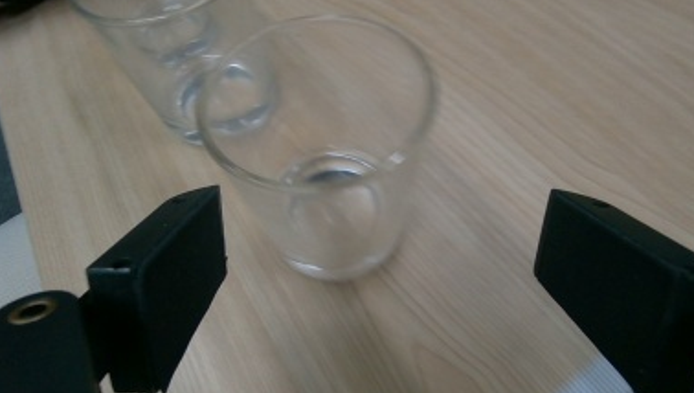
1. From the spot at pixel (494, 235), how far is the spot at pixel (481, 109)? Report lengths in cm.
approximately 7.8 cm
2. What distance separates the spot at pixel (391, 289) from the camera? Report lengths in cm.
approximately 17.4 cm
3. What's the depth to the spot at pixel (320, 230)? Report lengths in cm.
approximately 13.3 cm
4. Compute the norm of the vector from the spot at pixel (320, 230) to the spot at pixel (287, 76). Report lengths in cm.
approximately 6.7 cm
5. What is the distance between the spot at pixel (391, 289) and the spot at pixel (55, 160), measured point to point? Report lengths in cm.
approximately 20.0 cm
6. Could you figure out which of the spot at pixel (527, 188) and the spot at pixel (287, 76) is farther away?
the spot at pixel (527, 188)
7. Between the spot at pixel (494, 235) and the spot at pixel (481, 109), which is nearer the lens?
the spot at pixel (494, 235)
